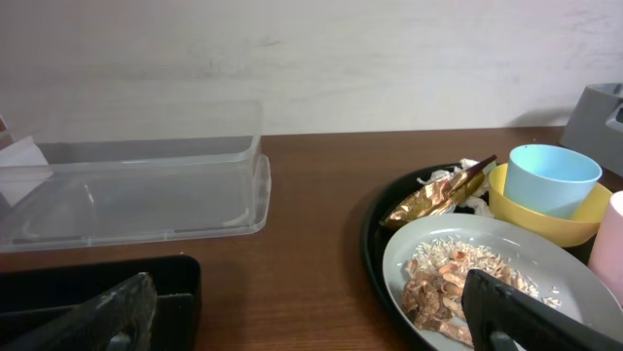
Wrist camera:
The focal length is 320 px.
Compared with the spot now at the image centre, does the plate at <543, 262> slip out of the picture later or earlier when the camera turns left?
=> earlier
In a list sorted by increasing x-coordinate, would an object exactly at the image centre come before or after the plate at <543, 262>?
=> before
